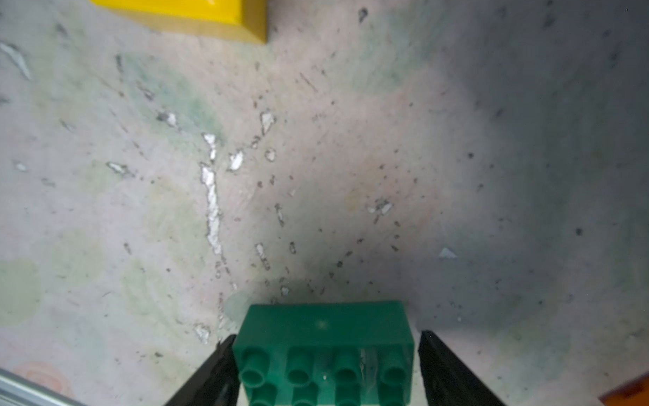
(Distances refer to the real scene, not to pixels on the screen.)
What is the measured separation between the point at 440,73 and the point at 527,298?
8.7 centimetres

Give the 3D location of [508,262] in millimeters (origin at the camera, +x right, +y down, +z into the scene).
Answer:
(68, 21, 87)

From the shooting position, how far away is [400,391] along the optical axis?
0.081 m

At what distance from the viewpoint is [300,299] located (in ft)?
0.316

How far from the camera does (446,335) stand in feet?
0.328

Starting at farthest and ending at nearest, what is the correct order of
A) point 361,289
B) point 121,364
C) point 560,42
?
point 121,364
point 361,289
point 560,42

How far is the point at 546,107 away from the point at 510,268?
0.172ft

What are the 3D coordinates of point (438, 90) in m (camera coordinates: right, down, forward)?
(0.033, -0.030, 0.069)

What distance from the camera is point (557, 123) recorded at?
0.232ft

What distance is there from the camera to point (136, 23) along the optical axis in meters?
0.066

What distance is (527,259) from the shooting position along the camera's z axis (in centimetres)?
8.6

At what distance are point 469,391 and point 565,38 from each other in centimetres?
9.2

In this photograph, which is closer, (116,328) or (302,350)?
(302,350)

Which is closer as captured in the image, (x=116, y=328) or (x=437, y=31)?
(x=437, y=31)

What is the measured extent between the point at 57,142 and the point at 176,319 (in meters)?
0.075

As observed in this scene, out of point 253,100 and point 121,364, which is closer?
point 253,100

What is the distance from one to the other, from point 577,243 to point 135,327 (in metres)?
0.181

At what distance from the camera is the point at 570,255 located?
0.085 m

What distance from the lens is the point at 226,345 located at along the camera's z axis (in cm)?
8.5

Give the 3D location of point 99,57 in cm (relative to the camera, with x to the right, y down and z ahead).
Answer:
(-6.6, -4.0, 7.0)

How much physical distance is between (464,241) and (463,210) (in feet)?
0.037

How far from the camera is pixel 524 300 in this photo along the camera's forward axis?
9.2cm

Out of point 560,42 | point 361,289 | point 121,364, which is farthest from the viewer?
point 121,364
